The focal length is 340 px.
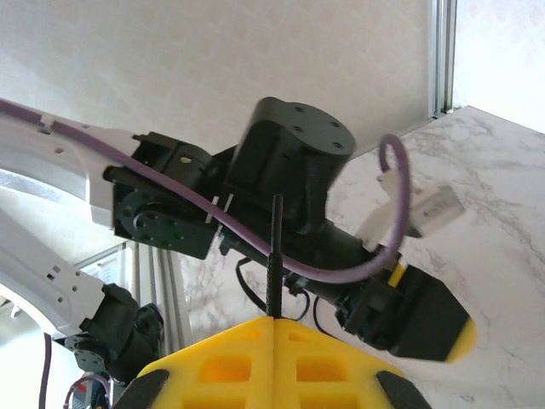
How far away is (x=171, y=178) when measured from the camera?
218 mm

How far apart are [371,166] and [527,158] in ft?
0.856

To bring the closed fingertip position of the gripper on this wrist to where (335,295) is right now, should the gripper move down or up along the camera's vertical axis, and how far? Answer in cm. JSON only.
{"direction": "down", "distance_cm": 2.8}

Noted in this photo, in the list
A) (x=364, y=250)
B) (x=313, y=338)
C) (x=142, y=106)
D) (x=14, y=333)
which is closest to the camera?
(x=313, y=338)

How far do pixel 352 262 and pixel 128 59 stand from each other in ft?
1.653

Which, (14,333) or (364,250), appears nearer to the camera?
(364,250)

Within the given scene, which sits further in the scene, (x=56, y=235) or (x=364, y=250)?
(x=56, y=235)

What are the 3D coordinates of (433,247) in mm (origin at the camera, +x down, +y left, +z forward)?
(59, -238, 492)

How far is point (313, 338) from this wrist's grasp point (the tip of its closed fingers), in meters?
0.019

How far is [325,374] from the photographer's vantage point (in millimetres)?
74

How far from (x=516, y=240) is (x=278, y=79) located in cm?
47.7

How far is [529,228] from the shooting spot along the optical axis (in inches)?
18.41

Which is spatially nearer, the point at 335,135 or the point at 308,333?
the point at 308,333

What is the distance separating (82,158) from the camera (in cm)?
21.7

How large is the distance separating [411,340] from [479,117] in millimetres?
650

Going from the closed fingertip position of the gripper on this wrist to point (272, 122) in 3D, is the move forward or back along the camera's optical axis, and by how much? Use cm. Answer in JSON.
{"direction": "forward", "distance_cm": 10.3}

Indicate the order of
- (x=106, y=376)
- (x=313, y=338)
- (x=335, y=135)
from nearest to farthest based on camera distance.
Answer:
(x=313, y=338), (x=335, y=135), (x=106, y=376)

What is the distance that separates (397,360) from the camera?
39.1cm

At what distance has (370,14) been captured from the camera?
2.112 feet

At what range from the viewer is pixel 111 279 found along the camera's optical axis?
65.3 centimetres

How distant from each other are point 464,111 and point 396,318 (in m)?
0.672

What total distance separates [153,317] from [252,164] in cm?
41.8

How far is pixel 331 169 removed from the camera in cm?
20.3

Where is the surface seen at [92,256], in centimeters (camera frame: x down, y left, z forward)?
(10.7, 39.0, 72.2)

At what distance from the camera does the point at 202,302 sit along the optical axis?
545 mm

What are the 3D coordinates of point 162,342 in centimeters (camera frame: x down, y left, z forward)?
(20.7, 16.8, 50.9)

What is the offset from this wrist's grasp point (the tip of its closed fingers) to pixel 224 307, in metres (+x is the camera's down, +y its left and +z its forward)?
(0.120, 0.076, 0.431)
